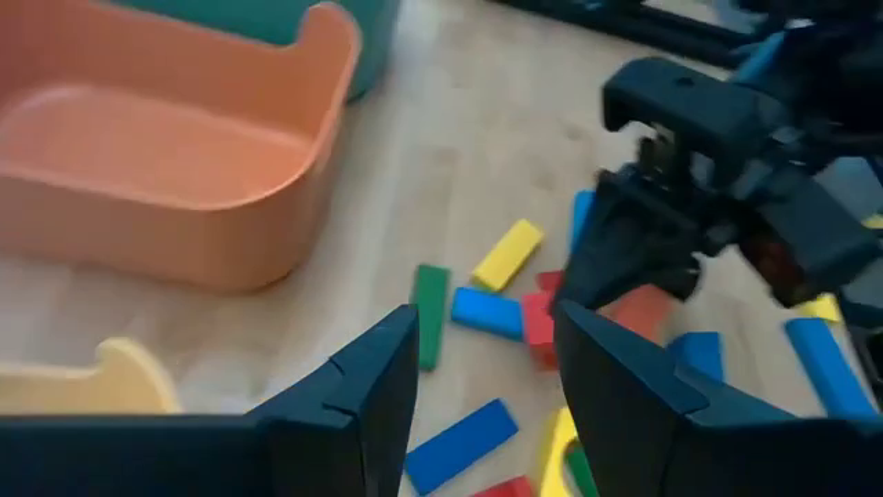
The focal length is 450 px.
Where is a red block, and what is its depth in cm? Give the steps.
Position in the image: (534, 301)
Edges: (536, 293), (541, 367)
Apparent size = sqrt((541 - 536)**2 + (367 - 293)**2) = 74 px
True size ~ 5.3 cm
Distance = focal length * true size / apparent size = 450 * 5.3 / 74 = 32.2 cm
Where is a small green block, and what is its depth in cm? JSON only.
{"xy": [431, 276], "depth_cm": 32.1}
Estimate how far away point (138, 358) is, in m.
0.152
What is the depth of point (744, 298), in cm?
39.1
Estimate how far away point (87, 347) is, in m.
0.262
